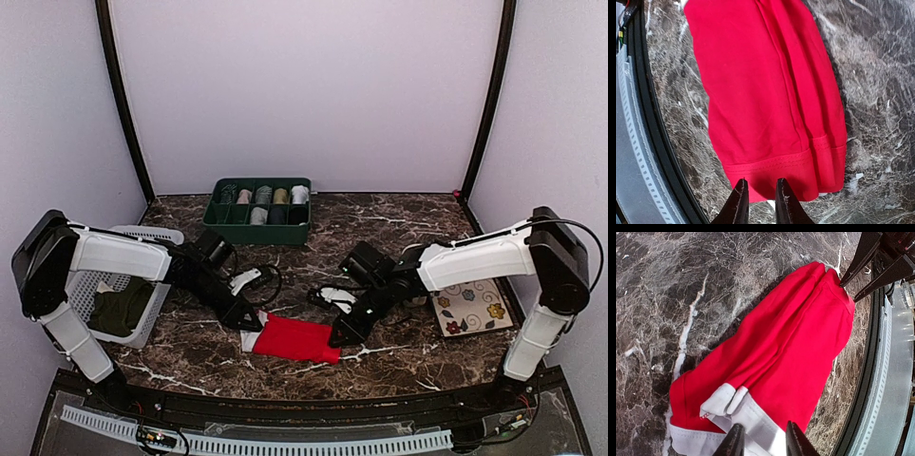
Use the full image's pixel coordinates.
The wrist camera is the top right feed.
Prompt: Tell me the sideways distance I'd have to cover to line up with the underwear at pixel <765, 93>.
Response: Right: 0.2 cm.

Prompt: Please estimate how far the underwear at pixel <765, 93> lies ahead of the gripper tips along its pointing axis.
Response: 3.0 cm.

